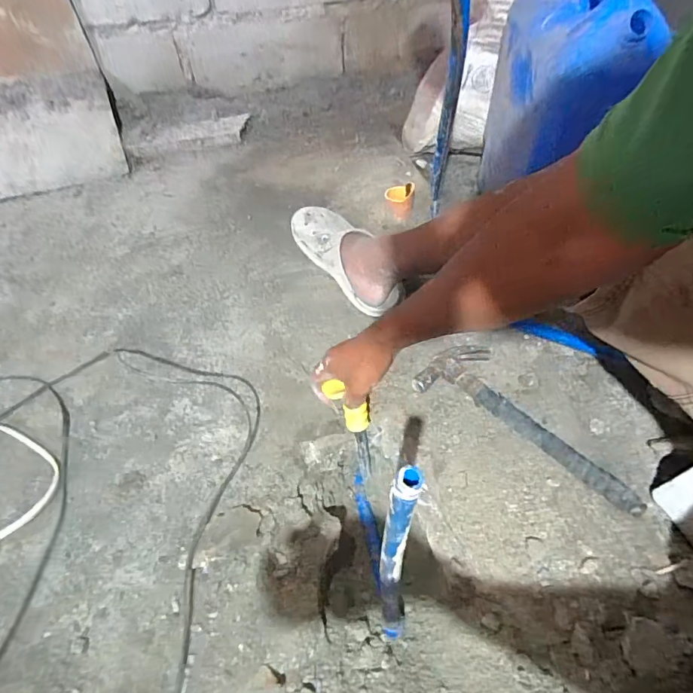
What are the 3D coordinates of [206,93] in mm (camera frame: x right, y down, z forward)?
(-368, -663, 1164)

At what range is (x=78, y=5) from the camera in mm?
990

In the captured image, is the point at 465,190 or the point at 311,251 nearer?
the point at 311,251

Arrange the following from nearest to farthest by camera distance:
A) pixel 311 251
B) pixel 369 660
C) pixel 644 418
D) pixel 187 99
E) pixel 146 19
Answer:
pixel 369 660 < pixel 644 418 < pixel 311 251 < pixel 146 19 < pixel 187 99

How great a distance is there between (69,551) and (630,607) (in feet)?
2.277

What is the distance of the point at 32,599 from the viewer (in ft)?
1.803

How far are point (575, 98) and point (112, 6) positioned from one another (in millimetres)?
1026

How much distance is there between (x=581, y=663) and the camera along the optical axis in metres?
0.491

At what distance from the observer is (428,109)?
1.034 m

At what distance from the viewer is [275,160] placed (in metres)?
1.088

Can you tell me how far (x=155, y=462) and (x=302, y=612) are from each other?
0.293 metres

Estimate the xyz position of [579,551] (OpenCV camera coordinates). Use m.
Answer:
(0.289, 0.253, 0.550)

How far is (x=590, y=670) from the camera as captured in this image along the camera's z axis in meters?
0.485

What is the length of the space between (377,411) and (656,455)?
0.407 metres

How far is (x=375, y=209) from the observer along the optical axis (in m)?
0.970

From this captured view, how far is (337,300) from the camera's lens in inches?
32.09

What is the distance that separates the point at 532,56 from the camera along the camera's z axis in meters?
0.694

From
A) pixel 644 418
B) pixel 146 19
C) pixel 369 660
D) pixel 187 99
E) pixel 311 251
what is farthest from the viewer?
pixel 187 99

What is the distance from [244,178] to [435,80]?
1.615 ft

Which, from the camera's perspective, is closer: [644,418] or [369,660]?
[369,660]

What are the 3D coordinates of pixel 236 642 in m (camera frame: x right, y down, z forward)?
(-0.126, 0.341, 0.510)

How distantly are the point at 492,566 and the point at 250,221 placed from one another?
0.782 m

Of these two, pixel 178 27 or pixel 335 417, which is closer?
pixel 335 417
